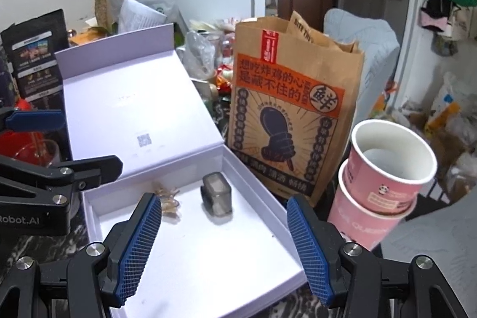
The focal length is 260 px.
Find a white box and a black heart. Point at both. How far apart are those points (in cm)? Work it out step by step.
White box: pixel (259, 300), depth ≈ 20.9 cm
Black heart: pixel (217, 193), depth ≈ 32.6 cm
Gap across the image ≈ 9.3 cm
Depth gap = 32.6 - 20.9 = 11.7 cm
Distance = √(gap across the image² + depth gap²) = √(9.3² + 11.7²) = 14.9 cm
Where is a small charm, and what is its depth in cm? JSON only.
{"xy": [169, 201], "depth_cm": 33.3}
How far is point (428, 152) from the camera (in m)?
0.18
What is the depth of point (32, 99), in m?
0.38
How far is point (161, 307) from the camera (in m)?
0.23
